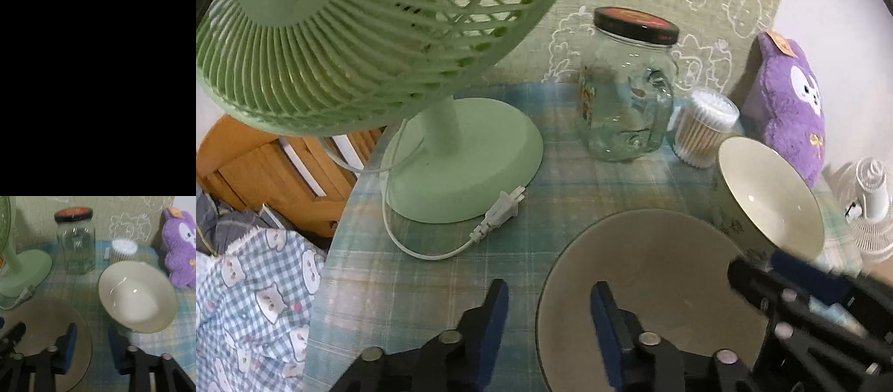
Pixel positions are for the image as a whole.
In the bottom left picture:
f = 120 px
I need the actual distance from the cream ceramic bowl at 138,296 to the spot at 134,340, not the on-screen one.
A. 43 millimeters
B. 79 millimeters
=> B
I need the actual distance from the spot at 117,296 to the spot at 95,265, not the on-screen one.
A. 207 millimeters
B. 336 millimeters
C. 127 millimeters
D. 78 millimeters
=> C
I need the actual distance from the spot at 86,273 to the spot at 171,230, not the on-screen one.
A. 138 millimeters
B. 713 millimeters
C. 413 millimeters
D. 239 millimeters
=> D
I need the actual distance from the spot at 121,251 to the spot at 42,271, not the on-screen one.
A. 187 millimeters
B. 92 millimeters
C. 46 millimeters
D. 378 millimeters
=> A
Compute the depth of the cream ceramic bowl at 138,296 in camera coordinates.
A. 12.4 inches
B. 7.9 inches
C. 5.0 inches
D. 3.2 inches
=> B
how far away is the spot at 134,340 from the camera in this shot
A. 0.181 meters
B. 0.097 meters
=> A
